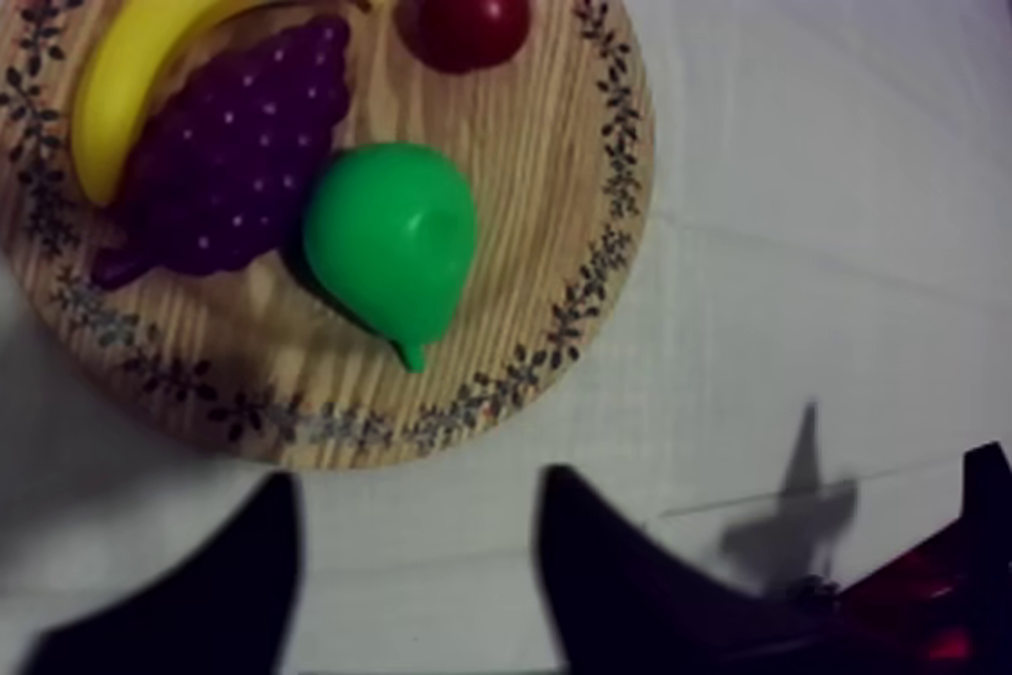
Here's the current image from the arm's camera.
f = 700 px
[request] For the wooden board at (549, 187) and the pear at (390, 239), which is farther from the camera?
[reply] wooden board
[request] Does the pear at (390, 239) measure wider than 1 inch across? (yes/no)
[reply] yes
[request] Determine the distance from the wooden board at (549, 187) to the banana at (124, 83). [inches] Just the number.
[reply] 8.2
